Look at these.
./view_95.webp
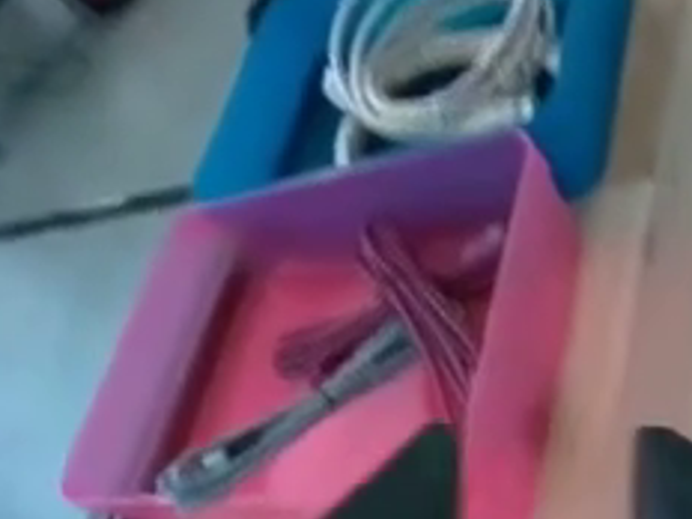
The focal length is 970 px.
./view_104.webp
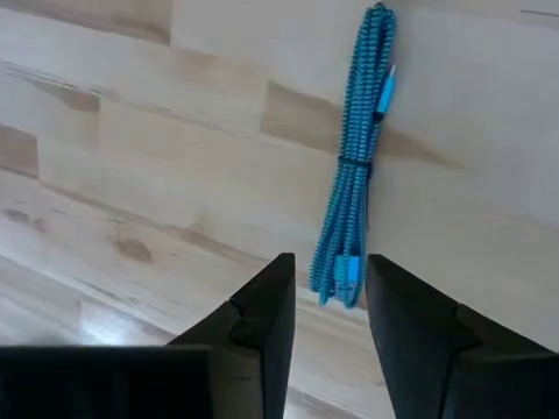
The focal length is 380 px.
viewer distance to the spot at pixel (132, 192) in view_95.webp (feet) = 9.1
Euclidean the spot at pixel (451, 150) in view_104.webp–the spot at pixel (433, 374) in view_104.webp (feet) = 0.5
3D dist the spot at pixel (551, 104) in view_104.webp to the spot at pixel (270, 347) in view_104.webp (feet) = 0.6
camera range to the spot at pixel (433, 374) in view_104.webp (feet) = 0.2
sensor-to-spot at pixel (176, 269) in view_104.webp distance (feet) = 1.0
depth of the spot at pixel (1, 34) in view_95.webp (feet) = 12.1
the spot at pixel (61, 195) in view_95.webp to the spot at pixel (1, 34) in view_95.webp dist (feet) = 3.2
